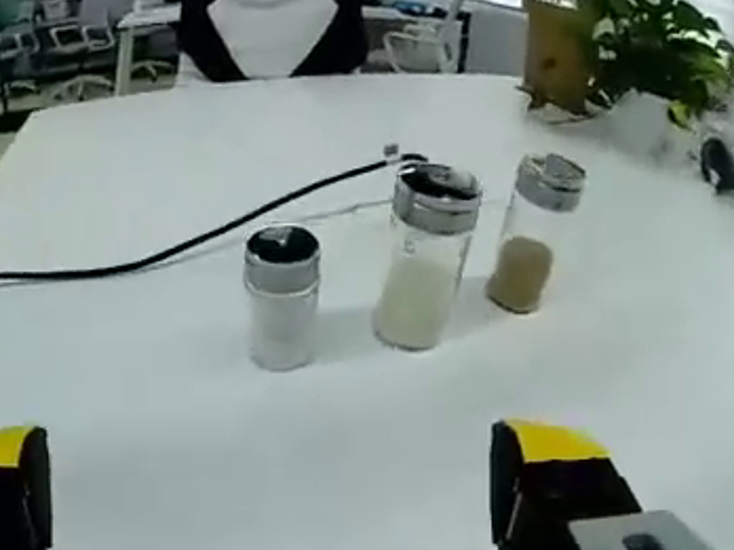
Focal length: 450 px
### In terms of distance to the camera, which is greater: the white table at (x=218, y=536) or pixel (x=32, y=100)?
pixel (x=32, y=100)

### Distance of pixel (x=462, y=515) from the lens? No need to be exact.
0.22 m

### Pixel (x=452, y=355) — depth? No need to be exact.
0.32 m

### Out of pixel (x=119, y=184) and pixel (x=538, y=43), which is closer in?
pixel (x=119, y=184)

### Looking at this photo, what's the depth of pixel (x=642, y=218)? No need to be exact.
0.54 m

